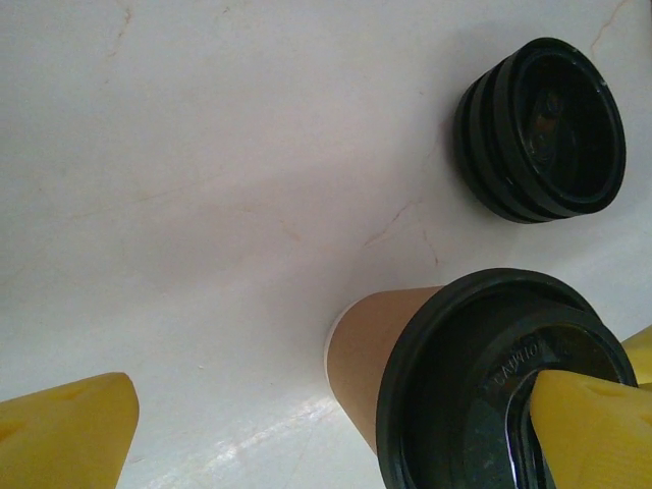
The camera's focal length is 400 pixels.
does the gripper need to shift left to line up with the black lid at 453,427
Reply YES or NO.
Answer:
NO.
